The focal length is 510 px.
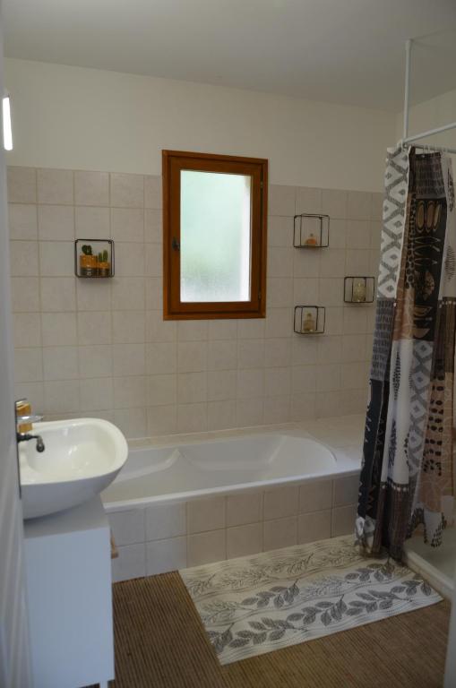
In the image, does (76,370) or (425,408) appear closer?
(425,408)

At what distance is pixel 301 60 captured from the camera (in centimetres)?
267

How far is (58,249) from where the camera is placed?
111 inches

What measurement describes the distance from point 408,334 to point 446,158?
0.80 meters

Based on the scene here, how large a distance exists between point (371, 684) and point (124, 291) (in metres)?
2.24

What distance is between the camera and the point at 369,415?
243 cm

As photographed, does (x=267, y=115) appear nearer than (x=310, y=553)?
No

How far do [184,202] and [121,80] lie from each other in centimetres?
74

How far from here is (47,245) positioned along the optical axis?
9.21ft

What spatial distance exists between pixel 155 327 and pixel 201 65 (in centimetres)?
148

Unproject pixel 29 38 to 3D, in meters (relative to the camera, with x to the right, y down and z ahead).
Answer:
(-0.95, -1.46, 2.42)

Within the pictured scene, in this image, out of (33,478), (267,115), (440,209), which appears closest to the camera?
(33,478)

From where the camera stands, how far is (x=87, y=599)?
1.60m

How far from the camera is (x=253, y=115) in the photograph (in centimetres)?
315

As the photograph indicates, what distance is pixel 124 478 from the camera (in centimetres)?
290

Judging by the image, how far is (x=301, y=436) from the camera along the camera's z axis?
10.6 feet

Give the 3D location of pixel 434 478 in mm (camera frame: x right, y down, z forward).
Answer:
(982, 640, 2402)

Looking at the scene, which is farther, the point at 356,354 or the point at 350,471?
the point at 356,354

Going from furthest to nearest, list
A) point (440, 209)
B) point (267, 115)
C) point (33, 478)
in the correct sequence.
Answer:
1. point (267, 115)
2. point (440, 209)
3. point (33, 478)

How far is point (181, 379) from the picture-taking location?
3.19 metres

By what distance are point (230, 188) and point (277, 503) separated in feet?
6.29

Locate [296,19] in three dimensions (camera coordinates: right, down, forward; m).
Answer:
(0.30, -1.43, 2.23)

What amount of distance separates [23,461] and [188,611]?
98 centimetres
